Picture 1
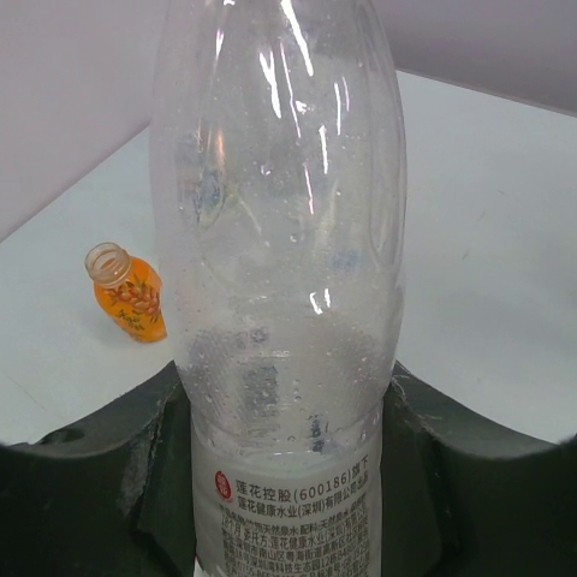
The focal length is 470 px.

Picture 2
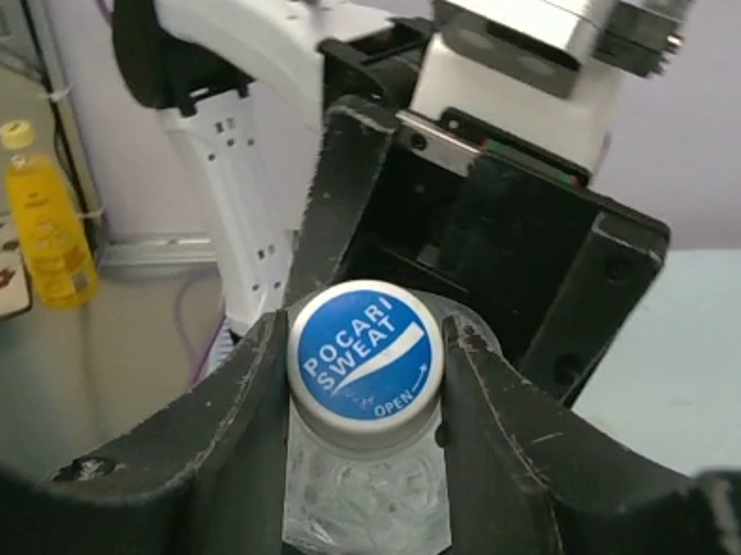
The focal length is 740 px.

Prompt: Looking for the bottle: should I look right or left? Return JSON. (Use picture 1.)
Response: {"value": "left"}

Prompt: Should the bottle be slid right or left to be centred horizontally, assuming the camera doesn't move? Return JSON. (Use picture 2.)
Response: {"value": "right"}

